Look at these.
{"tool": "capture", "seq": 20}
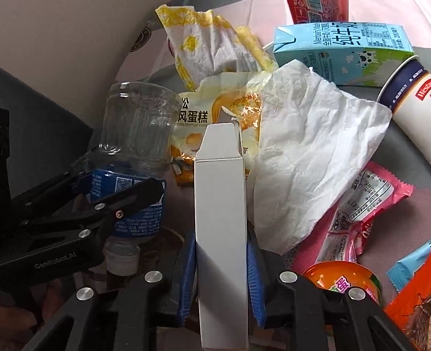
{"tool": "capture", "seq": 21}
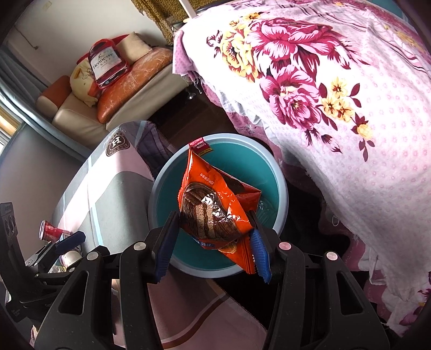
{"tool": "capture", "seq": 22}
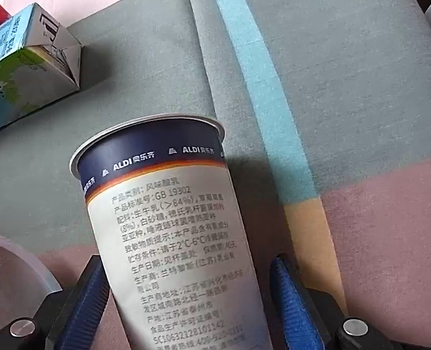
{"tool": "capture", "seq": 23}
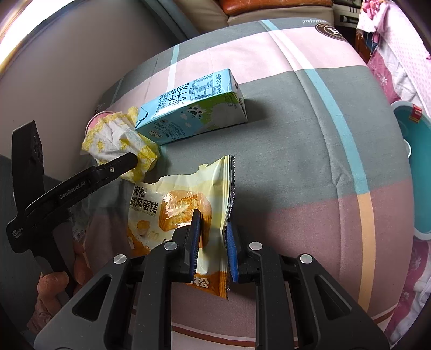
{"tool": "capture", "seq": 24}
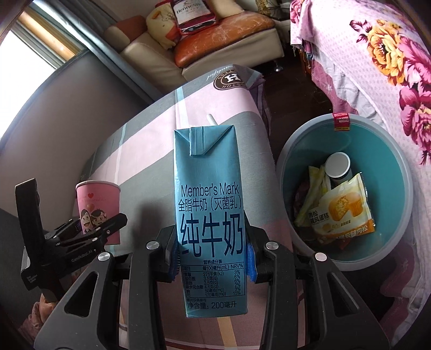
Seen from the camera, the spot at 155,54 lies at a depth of 0.711 metres.
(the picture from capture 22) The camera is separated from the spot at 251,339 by 0.092 metres.
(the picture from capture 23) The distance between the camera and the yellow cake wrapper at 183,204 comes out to 0.134 metres.
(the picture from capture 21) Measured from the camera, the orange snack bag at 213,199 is 0.106 metres away.
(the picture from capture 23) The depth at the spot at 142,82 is 0.310 metres.
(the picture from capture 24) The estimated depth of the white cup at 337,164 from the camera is 0.259 metres.
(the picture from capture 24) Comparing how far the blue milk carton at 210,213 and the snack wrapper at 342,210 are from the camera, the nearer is the blue milk carton.
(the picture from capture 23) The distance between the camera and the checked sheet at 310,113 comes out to 0.140 metres.
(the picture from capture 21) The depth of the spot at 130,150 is 0.352 metres.
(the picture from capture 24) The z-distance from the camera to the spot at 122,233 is 0.253 metres.
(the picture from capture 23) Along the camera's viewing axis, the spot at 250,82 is 0.183 metres out.
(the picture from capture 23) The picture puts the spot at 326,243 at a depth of 0.104 metres.
